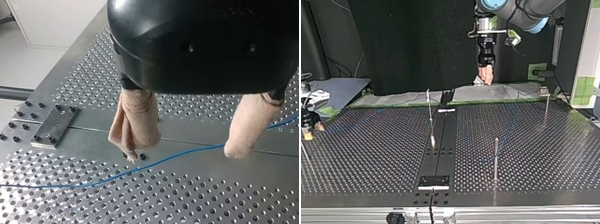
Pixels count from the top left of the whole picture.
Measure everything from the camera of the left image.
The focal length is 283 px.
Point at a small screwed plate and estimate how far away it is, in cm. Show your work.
Pixel: (53, 126)
Opposite edges: (41, 147), (68, 106)
Size in pixels = sqrt((68 - 41)**2 + (147 - 106)**2) = 49 px
Physical size ~ 9.8 cm
Depth = focal length * physical size / size in pixels = 283 * 9.8 / 49 = 56.6 cm
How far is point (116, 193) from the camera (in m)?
0.437
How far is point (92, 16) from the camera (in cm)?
175.7
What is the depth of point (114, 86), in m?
0.616
